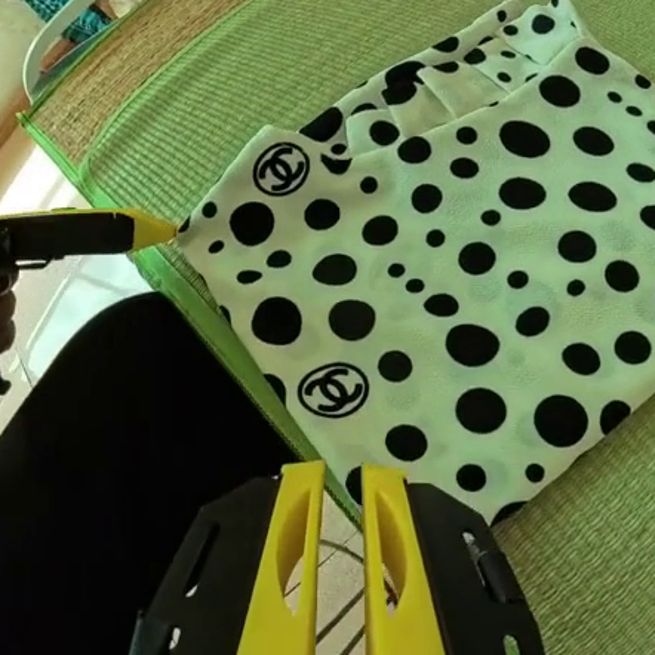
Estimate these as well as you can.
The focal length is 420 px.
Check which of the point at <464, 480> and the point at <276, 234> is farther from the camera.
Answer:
the point at <276, 234>
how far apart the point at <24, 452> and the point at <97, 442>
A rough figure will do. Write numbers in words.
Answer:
seven centimetres
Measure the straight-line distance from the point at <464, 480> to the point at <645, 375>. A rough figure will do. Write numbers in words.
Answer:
fourteen centimetres
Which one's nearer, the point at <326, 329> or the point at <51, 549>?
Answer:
the point at <51, 549>
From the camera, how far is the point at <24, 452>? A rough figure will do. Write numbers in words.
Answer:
twenty-four centimetres
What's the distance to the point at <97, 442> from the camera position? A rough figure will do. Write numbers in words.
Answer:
twenty-four centimetres
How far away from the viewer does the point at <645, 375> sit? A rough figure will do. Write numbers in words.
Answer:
twenty-two centimetres
